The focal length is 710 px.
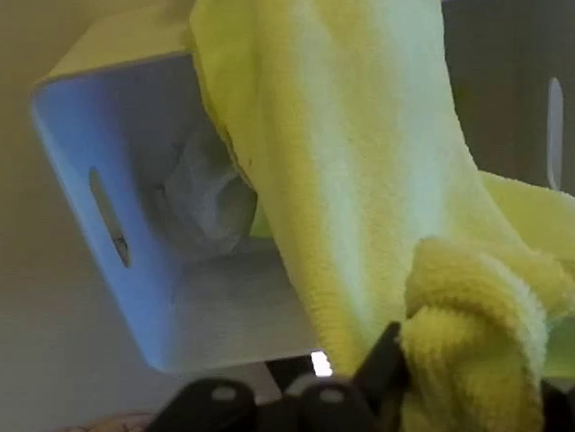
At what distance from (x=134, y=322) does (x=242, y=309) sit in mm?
103

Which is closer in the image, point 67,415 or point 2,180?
point 2,180

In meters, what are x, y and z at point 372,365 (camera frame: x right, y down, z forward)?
(0.017, 0.029, 0.137)

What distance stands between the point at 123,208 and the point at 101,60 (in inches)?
7.25

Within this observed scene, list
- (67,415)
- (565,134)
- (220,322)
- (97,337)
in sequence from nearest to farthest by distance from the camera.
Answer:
1. (565,134)
2. (220,322)
3. (97,337)
4. (67,415)

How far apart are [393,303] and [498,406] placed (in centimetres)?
5.0

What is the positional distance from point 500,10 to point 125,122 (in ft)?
1.131

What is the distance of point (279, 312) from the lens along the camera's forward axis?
2.140 ft

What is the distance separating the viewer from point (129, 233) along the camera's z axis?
64.4 centimetres

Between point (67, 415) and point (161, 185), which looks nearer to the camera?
point (161, 185)

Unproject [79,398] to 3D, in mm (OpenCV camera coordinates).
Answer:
(-260, 229, 871)

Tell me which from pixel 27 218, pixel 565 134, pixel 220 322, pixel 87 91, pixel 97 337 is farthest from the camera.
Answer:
pixel 97 337

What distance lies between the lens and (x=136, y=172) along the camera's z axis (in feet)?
2.245

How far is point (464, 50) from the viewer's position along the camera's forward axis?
636 millimetres

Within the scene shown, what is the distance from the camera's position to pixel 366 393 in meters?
0.125

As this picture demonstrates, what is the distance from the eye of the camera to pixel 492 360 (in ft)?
0.447

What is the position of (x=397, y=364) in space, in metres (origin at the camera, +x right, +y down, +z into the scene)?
(0.022, 0.030, 0.139)

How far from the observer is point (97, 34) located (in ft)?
1.852

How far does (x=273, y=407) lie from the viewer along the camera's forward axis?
0.395 ft

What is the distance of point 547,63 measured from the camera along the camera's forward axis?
56.2 centimetres

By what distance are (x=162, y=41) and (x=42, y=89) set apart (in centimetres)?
8.8

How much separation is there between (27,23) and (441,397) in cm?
58.5

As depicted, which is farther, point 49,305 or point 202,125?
point 49,305
